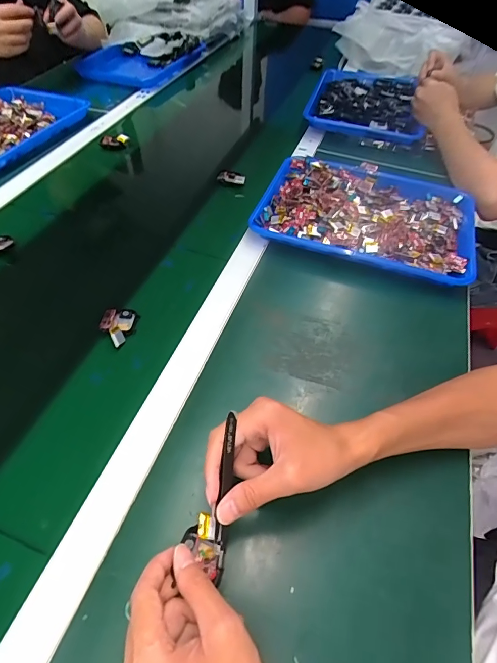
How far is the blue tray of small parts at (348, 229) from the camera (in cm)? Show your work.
Edge pixels: (254, 209), (476, 267)
Physical size: about 38.2 cm
Apparent size = sqrt((476 - 254)^2 + (267 - 209)^2) = 229 px
Focal length: about 390 px
Distance = focal length * physical size / apparent size = 390 * 38.2 / 229 = 65.1 cm
